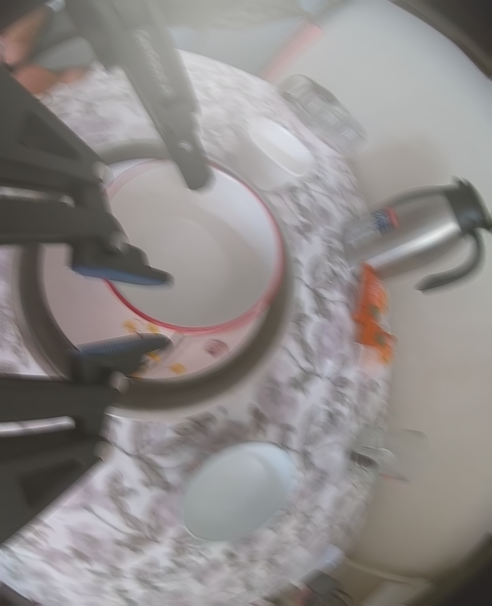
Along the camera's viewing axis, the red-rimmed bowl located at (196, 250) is 175 mm out.
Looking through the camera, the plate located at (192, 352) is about 164 mm away.
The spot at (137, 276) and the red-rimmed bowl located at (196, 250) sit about 90 mm from each other.
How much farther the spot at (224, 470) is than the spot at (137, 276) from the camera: 96 mm.
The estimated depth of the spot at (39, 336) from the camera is 110 mm.
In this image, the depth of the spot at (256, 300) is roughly 139 mm.
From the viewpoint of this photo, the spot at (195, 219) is 171 mm away.
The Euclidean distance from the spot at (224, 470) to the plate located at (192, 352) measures 132 mm.
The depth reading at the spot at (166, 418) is 133 mm.
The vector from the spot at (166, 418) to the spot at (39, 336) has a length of 97 mm.
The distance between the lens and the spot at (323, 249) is 329 mm.
